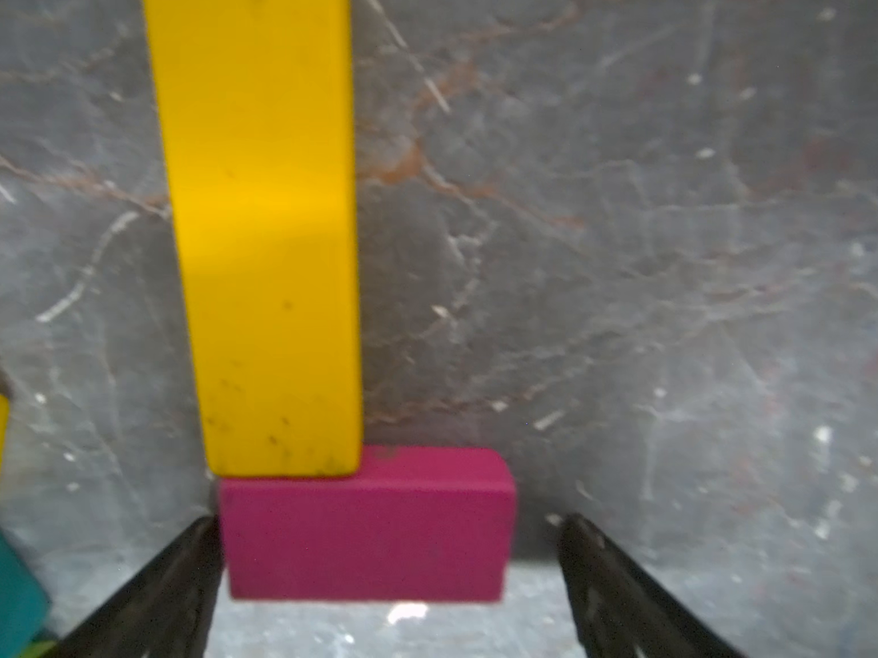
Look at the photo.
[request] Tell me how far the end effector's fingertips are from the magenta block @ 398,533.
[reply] 19 mm
